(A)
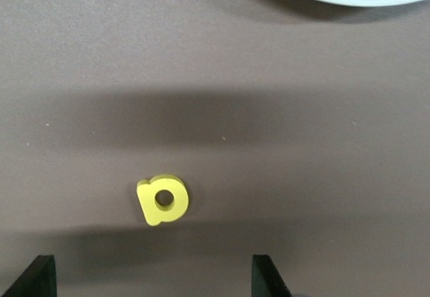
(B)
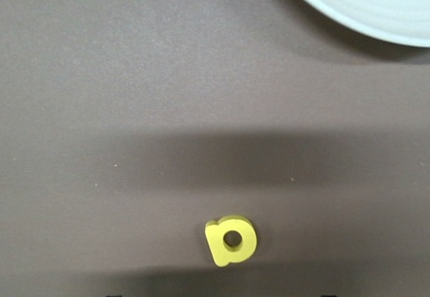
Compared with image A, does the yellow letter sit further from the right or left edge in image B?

Left.

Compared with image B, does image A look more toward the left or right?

Right.

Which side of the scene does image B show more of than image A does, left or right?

Left.

